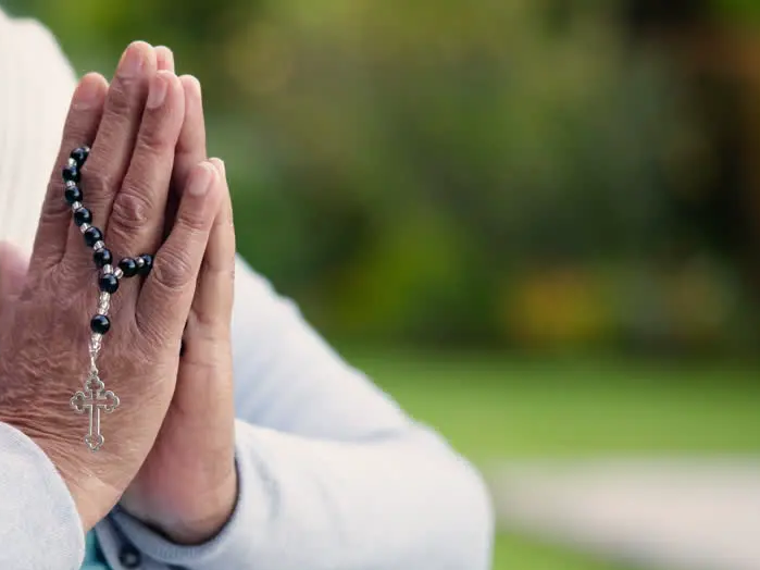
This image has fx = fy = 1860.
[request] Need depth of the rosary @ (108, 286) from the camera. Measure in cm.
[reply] 67.6 centimetres
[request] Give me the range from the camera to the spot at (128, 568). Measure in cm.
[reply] 75.1 centimetres
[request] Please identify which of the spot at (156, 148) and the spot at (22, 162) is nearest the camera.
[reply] the spot at (156, 148)
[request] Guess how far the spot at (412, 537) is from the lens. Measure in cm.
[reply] 78.2 centimetres
